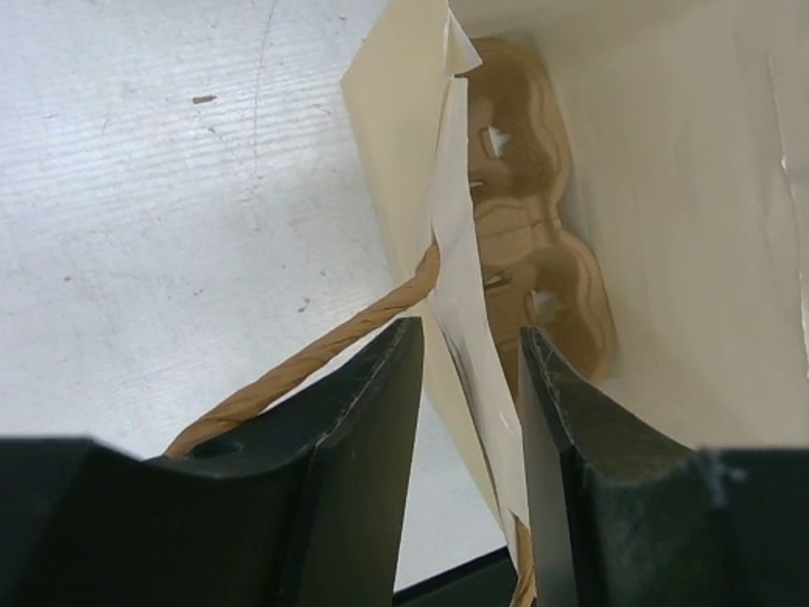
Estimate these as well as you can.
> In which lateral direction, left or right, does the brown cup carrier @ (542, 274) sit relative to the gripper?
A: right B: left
A
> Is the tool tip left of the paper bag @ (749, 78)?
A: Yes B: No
A
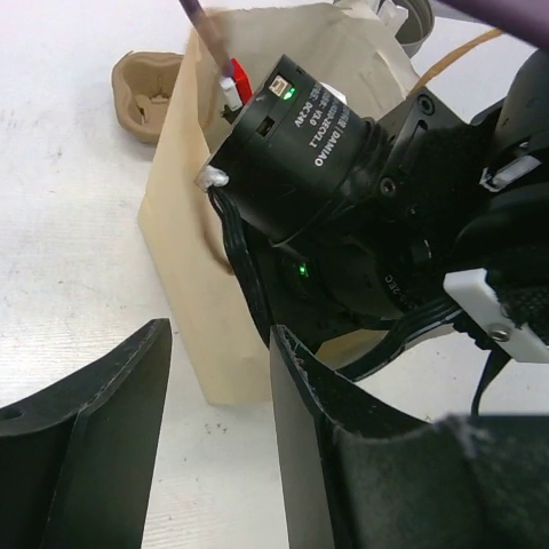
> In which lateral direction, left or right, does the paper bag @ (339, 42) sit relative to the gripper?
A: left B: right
B
